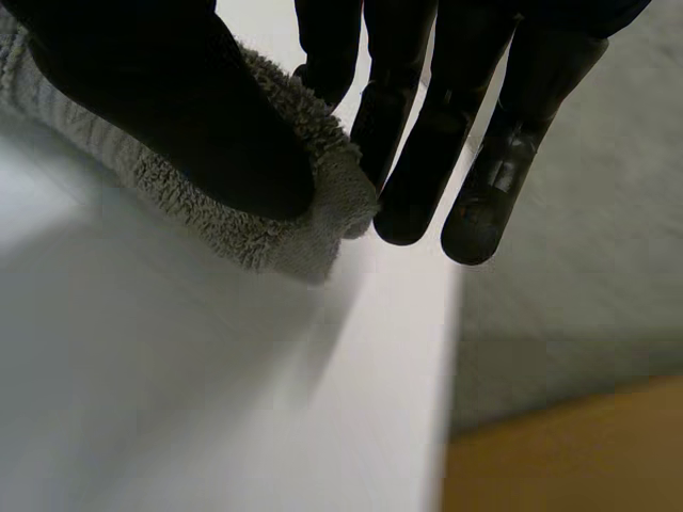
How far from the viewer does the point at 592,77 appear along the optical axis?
537 mm

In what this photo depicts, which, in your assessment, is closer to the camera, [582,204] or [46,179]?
[46,179]

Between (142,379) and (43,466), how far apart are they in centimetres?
3.2

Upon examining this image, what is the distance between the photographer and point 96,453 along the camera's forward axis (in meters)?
0.116

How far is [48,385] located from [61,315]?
0.020 meters

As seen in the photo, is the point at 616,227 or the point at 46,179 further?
the point at 616,227

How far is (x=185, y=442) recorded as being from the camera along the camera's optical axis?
0.131m

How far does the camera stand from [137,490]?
0.117m

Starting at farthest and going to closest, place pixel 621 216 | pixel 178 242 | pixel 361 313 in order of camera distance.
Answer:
1. pixel 621 216
2. pixel 361 313
3. pixel 178 242

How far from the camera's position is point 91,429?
117 mm

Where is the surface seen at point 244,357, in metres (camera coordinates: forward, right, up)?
(0.160, -0.035, -0.040)

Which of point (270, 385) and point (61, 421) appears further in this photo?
point (270, 385)

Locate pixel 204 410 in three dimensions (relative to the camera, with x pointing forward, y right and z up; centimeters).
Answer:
(14.0, -4.5, -5.3)

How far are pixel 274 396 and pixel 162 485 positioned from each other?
1.97 inches

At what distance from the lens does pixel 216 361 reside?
151 millimetres

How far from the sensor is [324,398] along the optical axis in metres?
0.182

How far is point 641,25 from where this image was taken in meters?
0.497

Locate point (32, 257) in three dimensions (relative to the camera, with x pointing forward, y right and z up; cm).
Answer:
(12.1, -8.9, -0.2)

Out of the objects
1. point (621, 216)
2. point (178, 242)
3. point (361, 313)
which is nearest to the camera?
point (178, 242)

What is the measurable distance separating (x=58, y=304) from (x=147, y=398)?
0.038 m

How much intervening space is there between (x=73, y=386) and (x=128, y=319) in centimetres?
2.5

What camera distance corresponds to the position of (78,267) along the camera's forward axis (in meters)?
0.129
